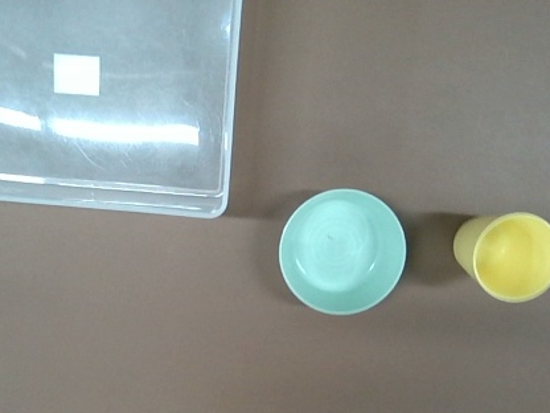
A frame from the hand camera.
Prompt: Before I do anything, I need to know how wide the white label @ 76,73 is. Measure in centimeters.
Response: 4.4 centimeters

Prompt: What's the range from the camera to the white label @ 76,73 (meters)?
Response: 0.496 meters

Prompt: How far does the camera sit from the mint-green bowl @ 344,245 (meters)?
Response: 0.525 meters

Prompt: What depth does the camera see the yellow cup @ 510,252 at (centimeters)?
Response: 50.8 centimeters

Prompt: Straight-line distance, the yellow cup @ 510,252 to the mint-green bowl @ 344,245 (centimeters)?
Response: 16.4 centimeters

